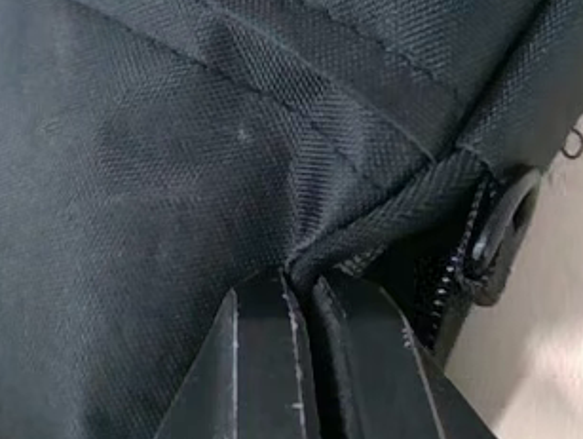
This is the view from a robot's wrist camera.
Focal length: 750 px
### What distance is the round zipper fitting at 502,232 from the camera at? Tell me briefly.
9.9 cm from the camera.

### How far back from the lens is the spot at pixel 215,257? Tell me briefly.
Approximately 9.8 cm.

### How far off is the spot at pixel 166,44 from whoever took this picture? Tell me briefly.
Roughly 10.7 cm from the viewpoint.

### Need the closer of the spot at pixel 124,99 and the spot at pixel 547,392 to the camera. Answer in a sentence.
The spot at pixel 124,99 is closer.

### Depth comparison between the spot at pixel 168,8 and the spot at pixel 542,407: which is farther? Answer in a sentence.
The spot at pixel 542,407 is the farther one.

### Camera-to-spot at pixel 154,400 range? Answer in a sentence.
It's roughly 9.8 cm from the lens.

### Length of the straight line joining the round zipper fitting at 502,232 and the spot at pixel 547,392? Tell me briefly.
approx 5.5 cm

